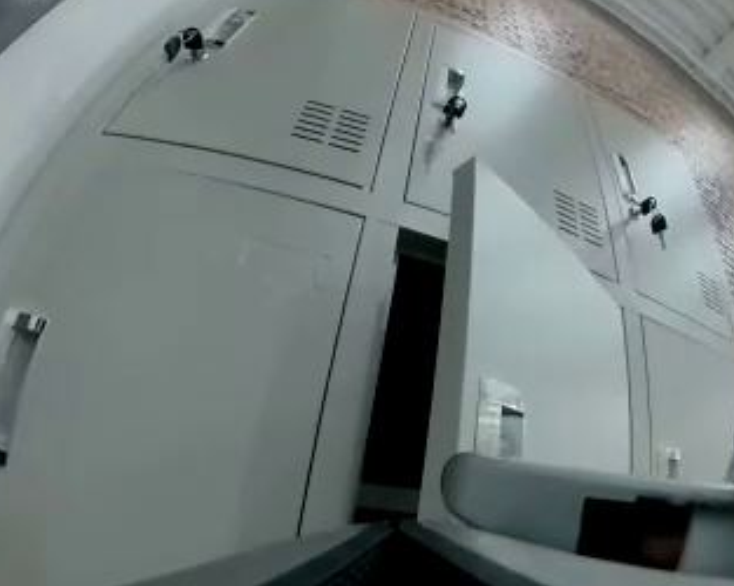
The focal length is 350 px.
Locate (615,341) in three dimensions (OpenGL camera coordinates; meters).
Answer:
(0.241, -0.039, -0.297)

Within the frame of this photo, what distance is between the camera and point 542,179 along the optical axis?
0.39 meters

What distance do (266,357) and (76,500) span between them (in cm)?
15.5

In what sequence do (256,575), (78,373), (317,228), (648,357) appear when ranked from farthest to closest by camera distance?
(648,357) → (317,228) → (78,373) → (256,575)

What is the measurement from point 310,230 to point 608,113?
2.004 feet

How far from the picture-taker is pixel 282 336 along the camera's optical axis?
0.781 ft

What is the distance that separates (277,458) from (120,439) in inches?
3.98

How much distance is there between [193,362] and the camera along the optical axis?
21.6 cm

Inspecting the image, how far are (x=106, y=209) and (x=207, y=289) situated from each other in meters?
0.12

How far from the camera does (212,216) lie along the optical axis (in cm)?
26.7

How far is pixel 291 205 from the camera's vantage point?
0.946 ft

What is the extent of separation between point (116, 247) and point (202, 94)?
18.5 cm

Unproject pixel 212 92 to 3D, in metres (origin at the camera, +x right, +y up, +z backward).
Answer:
(-0.154, 0.205, -0.330)

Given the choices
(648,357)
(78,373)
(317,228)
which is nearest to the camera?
(78,373)

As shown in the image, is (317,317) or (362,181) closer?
(317,317)

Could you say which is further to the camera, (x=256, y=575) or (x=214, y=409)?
(x=214, y=409)

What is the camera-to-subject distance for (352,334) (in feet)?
0.82

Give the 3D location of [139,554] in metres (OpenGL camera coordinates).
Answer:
(-0.140, -0.149, -0.155)

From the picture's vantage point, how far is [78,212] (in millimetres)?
244

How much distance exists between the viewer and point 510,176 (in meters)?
0.37

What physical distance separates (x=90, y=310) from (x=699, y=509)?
32.1 cm

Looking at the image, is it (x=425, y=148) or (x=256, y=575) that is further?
(x=425, y=148)

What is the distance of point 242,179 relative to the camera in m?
0.29
